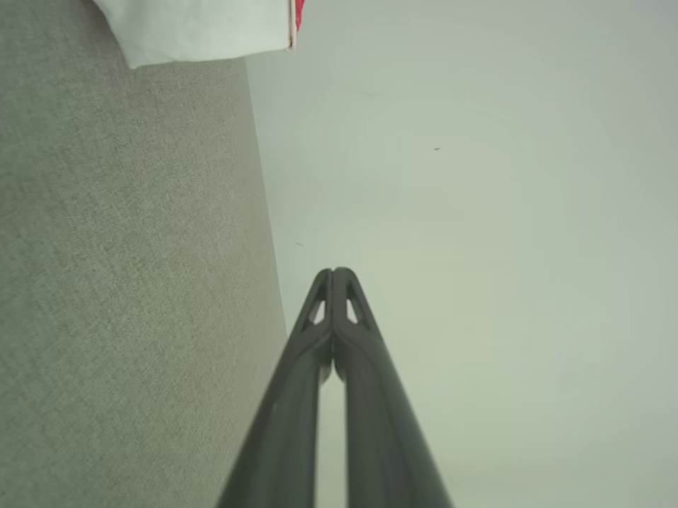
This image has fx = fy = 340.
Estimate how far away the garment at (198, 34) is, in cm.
15.0
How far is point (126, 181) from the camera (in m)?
0.172
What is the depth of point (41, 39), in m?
0.123
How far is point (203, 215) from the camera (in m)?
0.254
